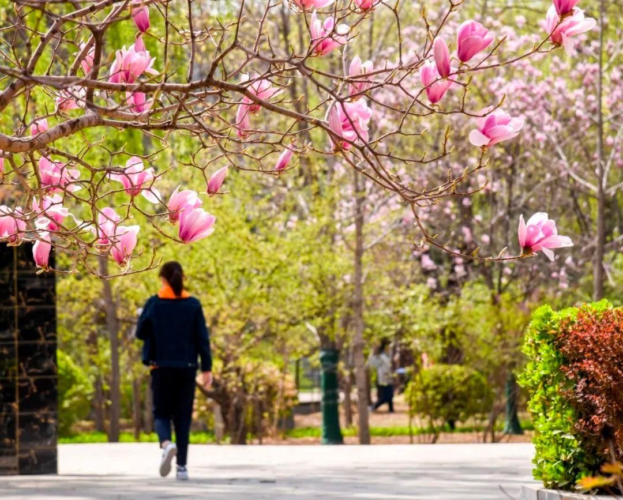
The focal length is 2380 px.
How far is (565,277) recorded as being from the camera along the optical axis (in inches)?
1673

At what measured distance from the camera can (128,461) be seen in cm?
2564

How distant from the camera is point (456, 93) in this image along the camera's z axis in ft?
143

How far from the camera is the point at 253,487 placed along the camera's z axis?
18.5 metres

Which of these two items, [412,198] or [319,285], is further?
[319,285]

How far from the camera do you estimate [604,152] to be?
43281mm

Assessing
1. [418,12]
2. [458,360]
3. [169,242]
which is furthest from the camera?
[418,12]

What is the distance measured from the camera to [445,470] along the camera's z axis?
21531 mm

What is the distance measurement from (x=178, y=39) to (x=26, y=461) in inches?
472

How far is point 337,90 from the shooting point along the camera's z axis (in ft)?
25.8

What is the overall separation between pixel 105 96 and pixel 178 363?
10.0 metres

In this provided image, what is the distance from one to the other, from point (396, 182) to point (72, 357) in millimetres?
45785

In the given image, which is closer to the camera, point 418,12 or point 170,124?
point 170,124

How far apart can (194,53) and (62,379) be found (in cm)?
3879

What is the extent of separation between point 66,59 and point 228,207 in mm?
3395

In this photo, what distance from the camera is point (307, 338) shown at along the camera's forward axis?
48.6 m

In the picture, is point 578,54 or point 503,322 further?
point 578,54

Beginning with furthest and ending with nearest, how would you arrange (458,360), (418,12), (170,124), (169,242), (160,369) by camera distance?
1. (418,12)
2. (458,360)
3. (169,242)
4. (160,369)
5. (170,124)

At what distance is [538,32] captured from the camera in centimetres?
4997

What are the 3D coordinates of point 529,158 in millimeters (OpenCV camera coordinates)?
(4091, -1719, 44562)

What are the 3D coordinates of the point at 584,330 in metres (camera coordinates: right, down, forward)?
(1.52, 0.45, 13.20)

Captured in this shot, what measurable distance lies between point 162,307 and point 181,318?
18 cm

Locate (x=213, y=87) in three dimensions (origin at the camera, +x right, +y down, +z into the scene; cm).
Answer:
(-36, -59, 864)
